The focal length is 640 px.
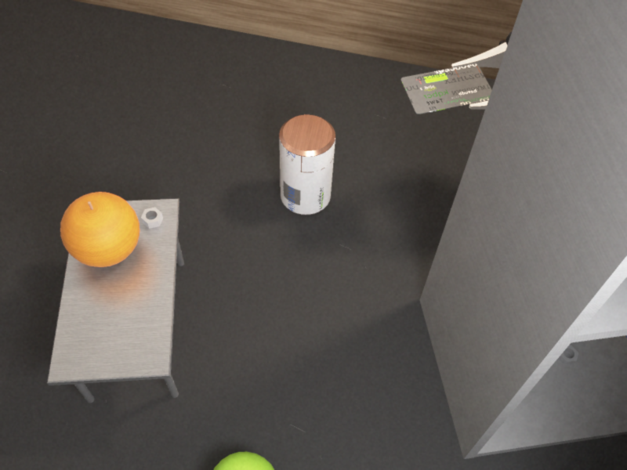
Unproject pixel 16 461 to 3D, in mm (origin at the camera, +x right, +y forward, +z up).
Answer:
(-300, 651, -230)

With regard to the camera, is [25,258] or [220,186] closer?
[25,258]

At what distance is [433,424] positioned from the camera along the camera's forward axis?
27.00 inches

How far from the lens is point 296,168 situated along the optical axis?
75.8 centimetres

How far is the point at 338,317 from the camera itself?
2.473ft

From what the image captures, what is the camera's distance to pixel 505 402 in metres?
0.534

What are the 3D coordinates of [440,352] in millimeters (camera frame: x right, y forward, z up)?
(139, 709, -129)

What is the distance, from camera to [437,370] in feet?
2.364

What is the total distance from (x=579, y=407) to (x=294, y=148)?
422mm

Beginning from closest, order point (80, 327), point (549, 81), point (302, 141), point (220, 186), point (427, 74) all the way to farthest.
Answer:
point (549, 81) < point (80, 327) < point (427, 74) < point (302, 141) < point (220, 186)

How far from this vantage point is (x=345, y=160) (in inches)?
35.10

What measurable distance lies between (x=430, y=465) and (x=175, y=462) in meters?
0.261

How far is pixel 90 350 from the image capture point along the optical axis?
24.08 inches

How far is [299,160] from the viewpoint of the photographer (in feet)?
2.446

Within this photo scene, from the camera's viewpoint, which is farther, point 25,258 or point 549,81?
point 25,258

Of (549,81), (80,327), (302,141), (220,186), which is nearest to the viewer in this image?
(549,81)

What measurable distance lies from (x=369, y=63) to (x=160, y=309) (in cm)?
55.6

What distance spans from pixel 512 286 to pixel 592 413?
28.2cm

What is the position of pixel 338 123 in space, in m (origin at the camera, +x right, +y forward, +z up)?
(0.037, 0.931, 0.162)

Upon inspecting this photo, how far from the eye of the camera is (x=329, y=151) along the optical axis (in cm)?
75.0

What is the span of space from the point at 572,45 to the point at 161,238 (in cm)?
45.7

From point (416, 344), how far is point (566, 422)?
176 mm

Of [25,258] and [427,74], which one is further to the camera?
[25,258]
